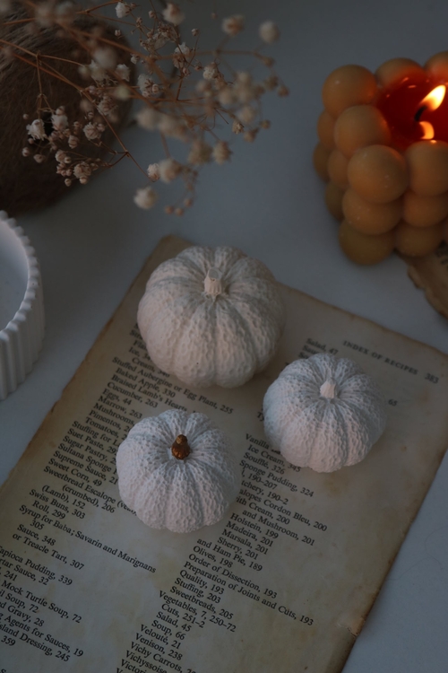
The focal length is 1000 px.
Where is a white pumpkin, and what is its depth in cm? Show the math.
Position in the image: (212, 316)
Edge pixels: (137, 314), (284, 318)
Size in the image = sqrt((284 - 137)^2 + (318 - 314)^2) = 147 px
Actual size: about 5.7 cm
Distance = focal length * actual size / size in the image = 1000 * 5.7 / 147 = 38.8 cm
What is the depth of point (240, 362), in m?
0.386
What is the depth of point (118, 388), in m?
0.406
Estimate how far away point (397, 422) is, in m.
0.406
